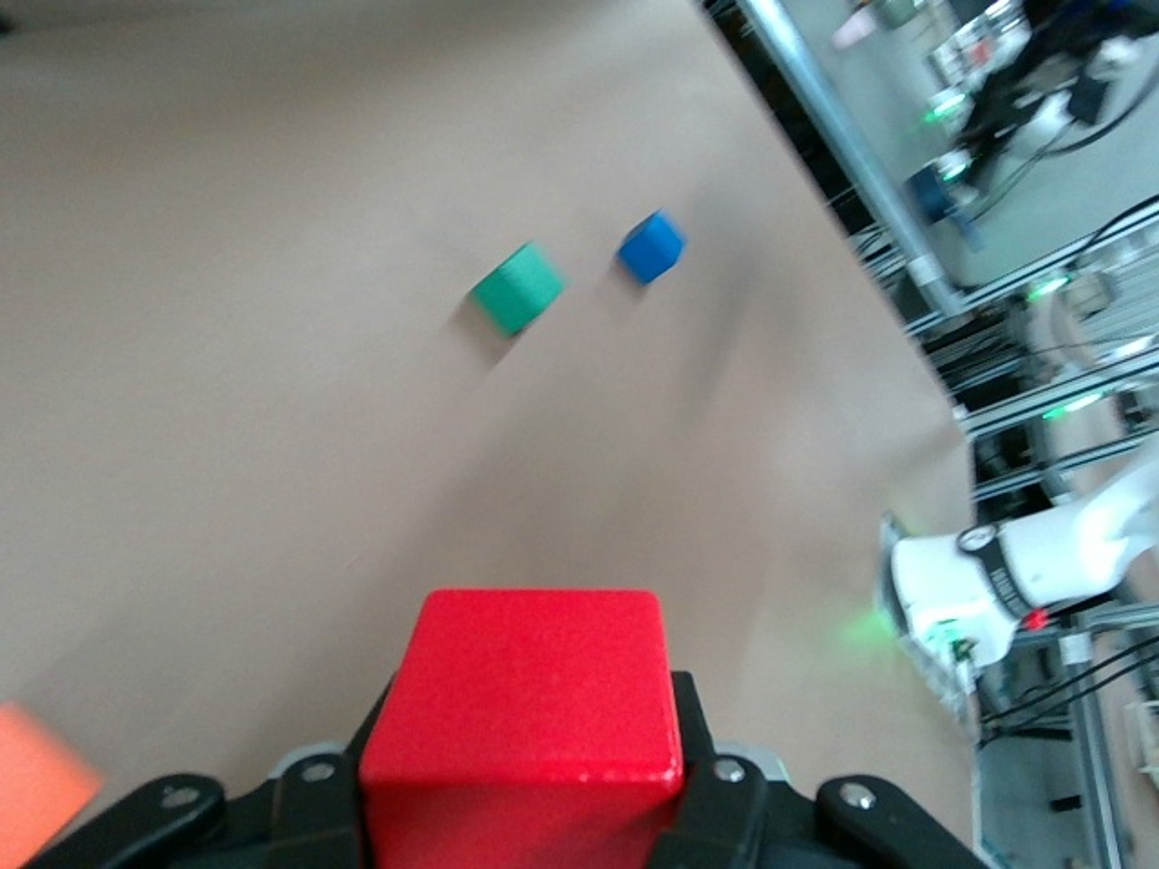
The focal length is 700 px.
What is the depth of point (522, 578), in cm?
51.3
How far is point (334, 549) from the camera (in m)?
0.421
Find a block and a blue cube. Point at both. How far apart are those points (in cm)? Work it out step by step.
Block: pixel (526, 743), depth ≈ 10.5 cm
Blue cube: pixel (649, 252), depth ≈ 75.4 cm
Difference across the image ≈ 26.2 cm
Depth difference = 75.4 - 10.5 = 64.9 cm
Total distance = √(difference across the image² + depth difference²) = √(26.2² + 64.9²) = 70.0 cm
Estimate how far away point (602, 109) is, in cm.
87.8
